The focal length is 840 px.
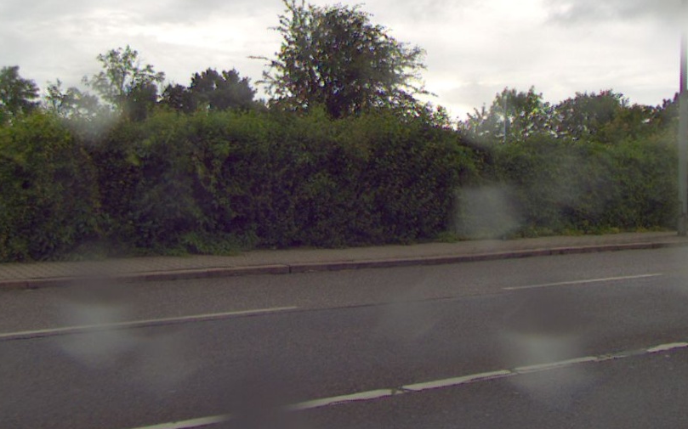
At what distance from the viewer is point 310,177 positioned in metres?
15.1

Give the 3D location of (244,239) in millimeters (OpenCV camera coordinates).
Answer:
(-1720, 408, 14352)

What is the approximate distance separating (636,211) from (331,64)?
8234 mm

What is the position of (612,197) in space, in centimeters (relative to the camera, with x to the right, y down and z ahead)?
(627, -42, 2042)

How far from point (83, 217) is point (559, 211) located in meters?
11.2

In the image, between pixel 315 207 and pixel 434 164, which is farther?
pixel 434 164

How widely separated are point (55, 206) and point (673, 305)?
8554 mm

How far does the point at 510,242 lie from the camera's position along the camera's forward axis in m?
15.9

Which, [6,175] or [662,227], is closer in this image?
[6,175]

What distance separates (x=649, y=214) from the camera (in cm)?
2100

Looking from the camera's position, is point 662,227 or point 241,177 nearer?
point 241,177

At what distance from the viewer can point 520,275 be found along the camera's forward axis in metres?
11.3

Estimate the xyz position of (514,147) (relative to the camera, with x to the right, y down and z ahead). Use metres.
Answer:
(3.79, -1.48, 19.21)

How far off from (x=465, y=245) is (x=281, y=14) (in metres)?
8.70

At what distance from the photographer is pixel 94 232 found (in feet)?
41.6

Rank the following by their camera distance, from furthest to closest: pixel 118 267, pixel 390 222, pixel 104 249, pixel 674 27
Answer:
1. pixel 674 27
2. pixel 390 222
3. pixel 104 249
4. pixel 118 267

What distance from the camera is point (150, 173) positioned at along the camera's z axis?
1353cm

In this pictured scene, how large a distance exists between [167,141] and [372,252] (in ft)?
12.5

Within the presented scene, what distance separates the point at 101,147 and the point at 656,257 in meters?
8.97

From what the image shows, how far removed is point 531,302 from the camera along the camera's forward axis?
8838 mm

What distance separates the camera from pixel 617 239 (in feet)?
55.9

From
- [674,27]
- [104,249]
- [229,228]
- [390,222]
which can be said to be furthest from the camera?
[674,27]

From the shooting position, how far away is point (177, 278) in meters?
11.2
